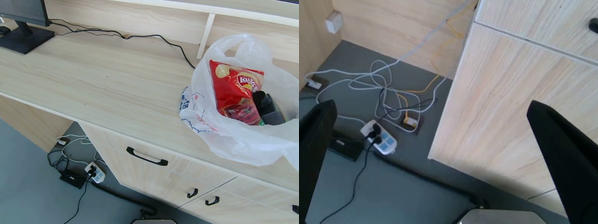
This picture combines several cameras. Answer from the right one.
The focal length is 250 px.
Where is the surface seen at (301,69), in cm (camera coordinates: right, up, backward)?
(-63.3, 18.3, -100.8)

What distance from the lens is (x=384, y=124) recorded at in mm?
1053

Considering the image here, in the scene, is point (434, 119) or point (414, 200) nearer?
point (414, 200)

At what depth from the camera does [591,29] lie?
385mm

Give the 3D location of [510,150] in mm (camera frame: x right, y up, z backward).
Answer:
(174, -110, -742)

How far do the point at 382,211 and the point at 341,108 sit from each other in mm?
473

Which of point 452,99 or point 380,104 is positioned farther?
point 380,104

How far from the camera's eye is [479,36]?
1.501 ft

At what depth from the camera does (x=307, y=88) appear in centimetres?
106.2

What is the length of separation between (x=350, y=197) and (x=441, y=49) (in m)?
0.704

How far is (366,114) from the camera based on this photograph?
1.057 meters

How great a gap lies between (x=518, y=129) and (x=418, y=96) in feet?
1.970

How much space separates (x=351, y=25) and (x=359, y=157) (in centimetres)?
61.1

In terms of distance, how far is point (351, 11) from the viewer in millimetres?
1059

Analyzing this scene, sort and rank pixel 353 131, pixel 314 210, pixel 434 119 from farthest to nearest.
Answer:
pixel 434 119, pixel 353 131, pixel 314 210

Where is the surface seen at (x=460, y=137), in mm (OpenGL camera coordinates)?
(34, -79, -777)

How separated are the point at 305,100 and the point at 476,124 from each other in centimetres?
79.0

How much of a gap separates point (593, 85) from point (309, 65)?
1.051 metres

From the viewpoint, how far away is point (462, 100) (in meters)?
0.621

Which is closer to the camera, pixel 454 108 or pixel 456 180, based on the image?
pixel 454 108

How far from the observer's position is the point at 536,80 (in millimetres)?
503

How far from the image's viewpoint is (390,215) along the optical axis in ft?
2.960

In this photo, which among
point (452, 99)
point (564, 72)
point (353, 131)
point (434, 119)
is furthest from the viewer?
point (434, 119)
